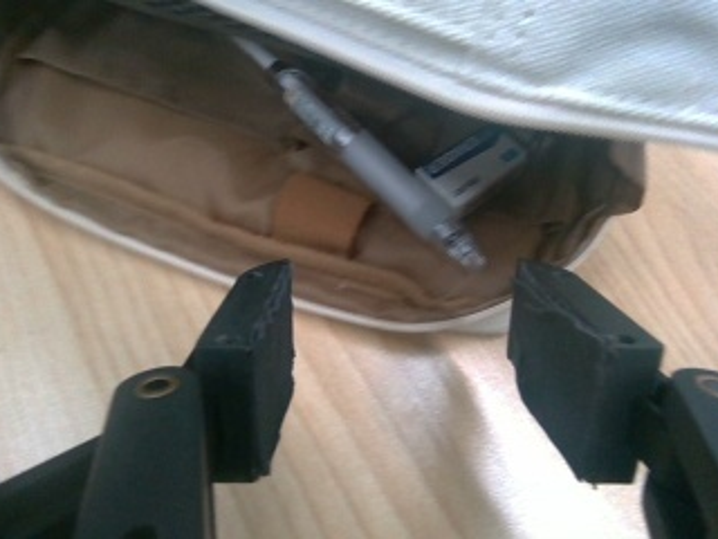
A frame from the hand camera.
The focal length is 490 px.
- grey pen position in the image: x=369, y=162
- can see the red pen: 0.
